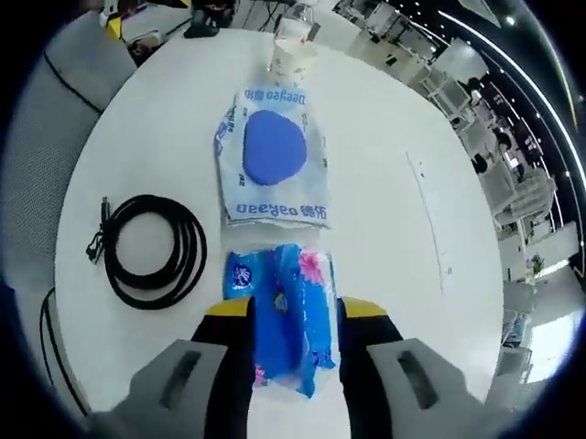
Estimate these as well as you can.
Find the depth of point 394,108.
40.7 centimeters or so.
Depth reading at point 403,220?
I'd estimate 26.0 centimeters.
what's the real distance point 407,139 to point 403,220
The distance is about 22.9 centimeters.
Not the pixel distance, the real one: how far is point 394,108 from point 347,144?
Best guess: 28.4 centimeters.
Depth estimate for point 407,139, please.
36.4 centimeters, roughly.
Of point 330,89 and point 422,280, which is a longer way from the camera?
It would be point 330,89.
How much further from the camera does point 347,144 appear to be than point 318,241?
Point 347,144 is 7.3 centimeters farther back.
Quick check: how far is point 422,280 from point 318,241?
Roughly 18.3 centimeters in a straight line.
